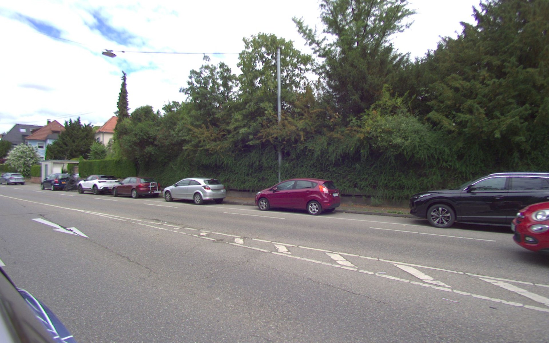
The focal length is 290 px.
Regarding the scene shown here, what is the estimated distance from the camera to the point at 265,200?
1257 centimetres

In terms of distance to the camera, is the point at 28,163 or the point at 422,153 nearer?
the point at 422,153

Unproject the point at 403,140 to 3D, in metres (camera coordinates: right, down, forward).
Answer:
(5.36, -1.17, 11.52)

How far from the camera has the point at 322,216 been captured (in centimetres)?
1076

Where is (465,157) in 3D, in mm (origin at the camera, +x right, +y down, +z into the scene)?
(7609, -496, 11119)

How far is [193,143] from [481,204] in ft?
50.2

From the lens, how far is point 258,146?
16.6m

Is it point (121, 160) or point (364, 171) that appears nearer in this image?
point (364, 171)

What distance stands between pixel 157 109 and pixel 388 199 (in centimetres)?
2110

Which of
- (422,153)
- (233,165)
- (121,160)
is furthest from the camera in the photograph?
(121,160)

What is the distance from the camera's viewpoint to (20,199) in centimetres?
1722

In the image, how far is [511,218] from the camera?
7702mm

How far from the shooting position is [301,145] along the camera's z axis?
1505 cm

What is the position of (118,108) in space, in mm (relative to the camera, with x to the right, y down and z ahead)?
(-16805, -6636, 31539)

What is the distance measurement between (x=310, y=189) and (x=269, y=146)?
5544 mm

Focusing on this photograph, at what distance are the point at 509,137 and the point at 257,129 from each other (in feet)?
36.1

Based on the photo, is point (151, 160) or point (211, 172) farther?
point (151, 160)

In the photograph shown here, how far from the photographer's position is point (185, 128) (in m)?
21.6

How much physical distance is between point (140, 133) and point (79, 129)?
34.0 metres

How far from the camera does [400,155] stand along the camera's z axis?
493 inches

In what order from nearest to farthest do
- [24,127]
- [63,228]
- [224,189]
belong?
[63,228], [224,189], [24,127]

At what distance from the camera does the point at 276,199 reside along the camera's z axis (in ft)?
40.2

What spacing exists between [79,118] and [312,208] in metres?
48.3
